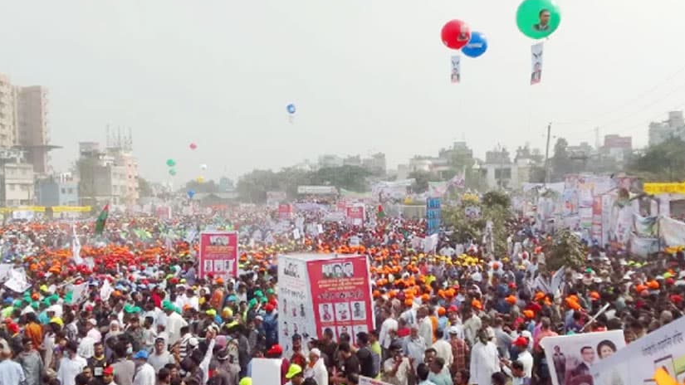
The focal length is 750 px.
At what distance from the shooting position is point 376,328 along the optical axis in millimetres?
11712

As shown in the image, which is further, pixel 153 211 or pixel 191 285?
pixel 153 211

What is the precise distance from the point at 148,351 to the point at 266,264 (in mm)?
10537

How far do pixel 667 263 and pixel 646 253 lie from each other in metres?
1.84

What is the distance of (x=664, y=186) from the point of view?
31.8m

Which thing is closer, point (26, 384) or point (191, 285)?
point (26, 384)

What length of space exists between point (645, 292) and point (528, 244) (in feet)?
43.2

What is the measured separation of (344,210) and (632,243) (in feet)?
64.2

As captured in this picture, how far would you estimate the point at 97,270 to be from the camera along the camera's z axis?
19.9 metres

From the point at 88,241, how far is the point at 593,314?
2724cm

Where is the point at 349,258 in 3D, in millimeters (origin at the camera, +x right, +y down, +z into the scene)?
(102, 893, 10147)

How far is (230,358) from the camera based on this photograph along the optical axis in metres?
8.93

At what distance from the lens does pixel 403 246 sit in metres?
27.3

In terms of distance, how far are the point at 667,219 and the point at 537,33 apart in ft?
21.5

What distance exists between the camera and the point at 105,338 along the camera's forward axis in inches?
420

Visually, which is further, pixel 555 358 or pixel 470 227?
pixel 470 227

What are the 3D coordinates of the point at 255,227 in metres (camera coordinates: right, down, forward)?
(-4.09, 1.66, 35.54)

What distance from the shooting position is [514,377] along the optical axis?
25.0 feet

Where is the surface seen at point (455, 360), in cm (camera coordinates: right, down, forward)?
(136, 203, 899)

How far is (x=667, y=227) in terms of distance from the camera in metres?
17.3

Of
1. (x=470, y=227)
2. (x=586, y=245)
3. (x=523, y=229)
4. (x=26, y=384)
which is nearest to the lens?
(x=26, y=384)

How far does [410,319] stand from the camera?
10.7 meters

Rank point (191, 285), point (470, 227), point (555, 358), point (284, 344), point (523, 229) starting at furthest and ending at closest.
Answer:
point (523, 229)
point (470, 227)
point (191, 285)
point (284, 344)
point (555, 358)
